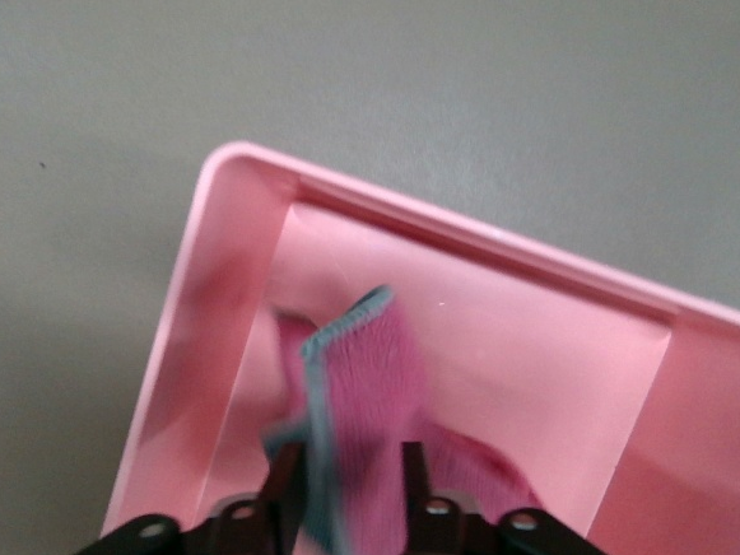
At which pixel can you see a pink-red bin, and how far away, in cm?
(x=231, y=298), 22.5 cm

